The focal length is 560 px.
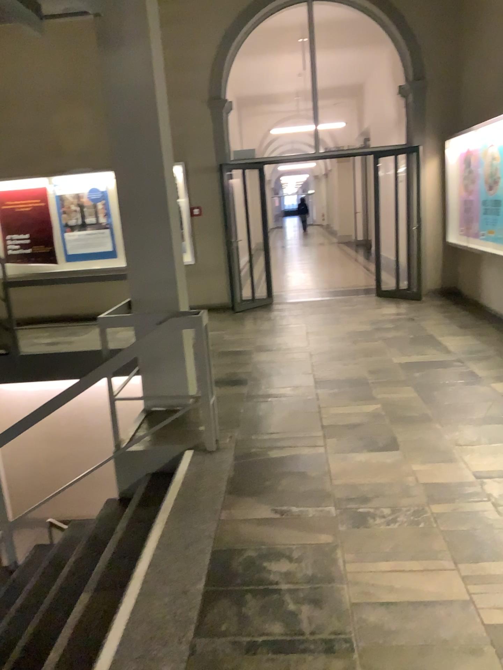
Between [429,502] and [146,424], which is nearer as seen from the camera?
[429,502]

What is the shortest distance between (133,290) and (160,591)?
2.42m

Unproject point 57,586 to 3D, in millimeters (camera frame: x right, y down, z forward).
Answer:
(-1020, 1370, 2955)

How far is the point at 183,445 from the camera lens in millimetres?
3736

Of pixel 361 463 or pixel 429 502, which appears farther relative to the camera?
pixel 361 463

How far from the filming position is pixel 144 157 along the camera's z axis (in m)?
4.00

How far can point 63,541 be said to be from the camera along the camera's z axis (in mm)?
3541

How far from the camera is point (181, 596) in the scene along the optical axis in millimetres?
2230

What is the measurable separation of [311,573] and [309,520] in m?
0.40

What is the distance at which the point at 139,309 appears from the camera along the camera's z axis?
422cm

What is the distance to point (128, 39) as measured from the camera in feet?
12.5

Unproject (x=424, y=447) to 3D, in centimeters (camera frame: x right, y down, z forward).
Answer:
(105, 73, 338)

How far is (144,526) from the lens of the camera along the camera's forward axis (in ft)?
10.0

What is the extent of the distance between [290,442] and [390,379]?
1.41 meters

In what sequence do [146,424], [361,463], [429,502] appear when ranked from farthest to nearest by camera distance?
[146,424] > [361,463] > [429,502]

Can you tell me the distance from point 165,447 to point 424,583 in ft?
6.61

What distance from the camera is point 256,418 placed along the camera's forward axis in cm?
406

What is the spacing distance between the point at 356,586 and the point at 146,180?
119 inches

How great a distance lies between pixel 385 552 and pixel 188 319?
6.25 ft

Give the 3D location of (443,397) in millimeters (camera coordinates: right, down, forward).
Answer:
(1436, 524, 4168)

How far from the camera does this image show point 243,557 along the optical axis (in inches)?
96.6

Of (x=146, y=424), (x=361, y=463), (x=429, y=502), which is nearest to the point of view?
(x=429, y=502)
